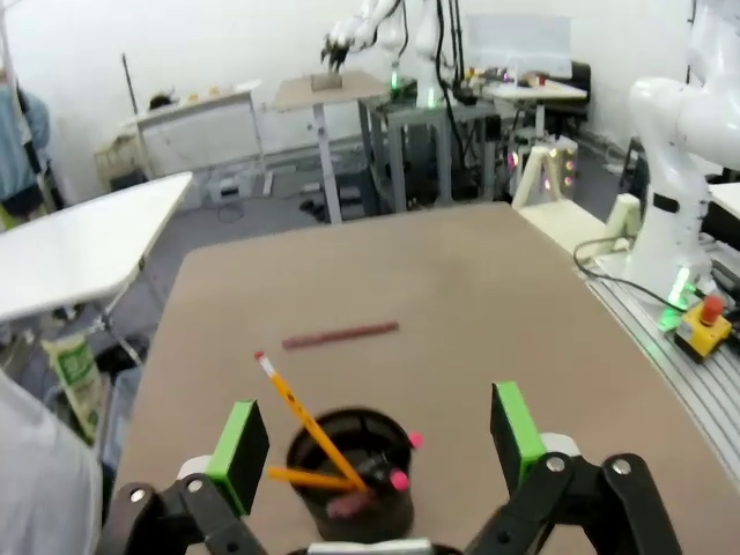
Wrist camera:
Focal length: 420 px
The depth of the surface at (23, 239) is 95.3 cm.
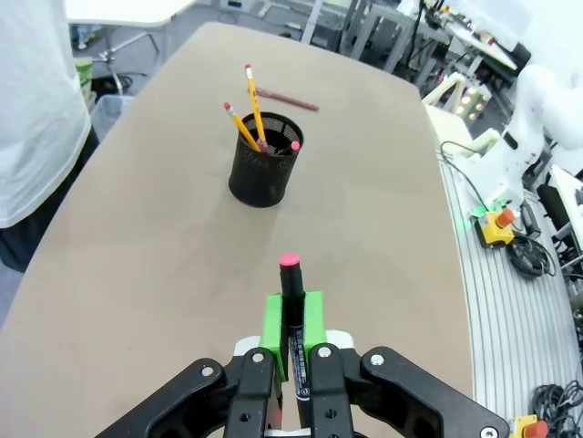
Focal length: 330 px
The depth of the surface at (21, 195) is 42.0 cm.
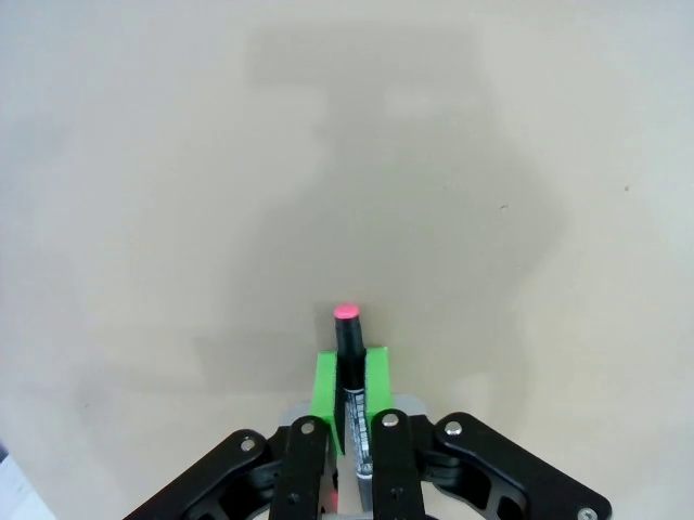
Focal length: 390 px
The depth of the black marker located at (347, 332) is 14.6 cm.
